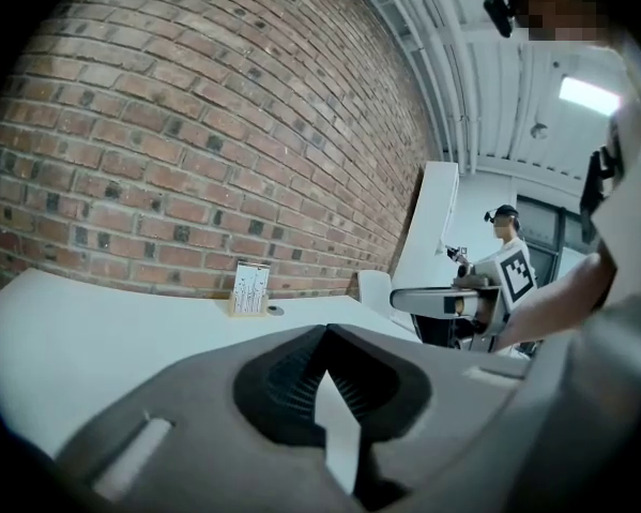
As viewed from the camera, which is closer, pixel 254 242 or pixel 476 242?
pixel 254 242

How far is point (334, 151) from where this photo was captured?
21.44 inches

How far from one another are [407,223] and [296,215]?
1.13m

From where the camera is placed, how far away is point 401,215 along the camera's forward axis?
45.31 inches

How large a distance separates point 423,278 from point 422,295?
3.661 feet

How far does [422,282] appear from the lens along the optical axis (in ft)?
3.51

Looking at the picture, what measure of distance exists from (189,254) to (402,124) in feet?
4.28

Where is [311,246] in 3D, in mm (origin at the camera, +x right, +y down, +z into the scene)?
(-34, -38, 634)

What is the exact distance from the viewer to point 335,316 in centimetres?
59.0

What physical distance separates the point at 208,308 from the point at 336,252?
1.811 feet

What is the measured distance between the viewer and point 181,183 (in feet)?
0.95

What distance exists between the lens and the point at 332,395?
0.25 m

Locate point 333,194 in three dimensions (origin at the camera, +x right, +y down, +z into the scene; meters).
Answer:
(0.051, -0.248, 0.617)

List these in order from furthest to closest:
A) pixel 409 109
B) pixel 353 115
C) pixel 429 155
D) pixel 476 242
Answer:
pixel 476 242
pixel 429 155
pixel 409 109
pixel 353 115

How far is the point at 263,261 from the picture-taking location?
514 millimetres

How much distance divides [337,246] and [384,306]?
63.5 cm

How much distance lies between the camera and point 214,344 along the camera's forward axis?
10.92 inches

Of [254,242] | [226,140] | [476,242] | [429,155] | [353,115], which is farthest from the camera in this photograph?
[476,242]

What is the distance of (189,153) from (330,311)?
66.3 cm

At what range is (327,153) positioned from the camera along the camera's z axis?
1.740 feet

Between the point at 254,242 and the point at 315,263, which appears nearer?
the point at 254,242

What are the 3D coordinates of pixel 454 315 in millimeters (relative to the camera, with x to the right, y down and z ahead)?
(150, 69, 146)

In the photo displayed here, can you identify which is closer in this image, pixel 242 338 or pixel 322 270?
pixel 242 338
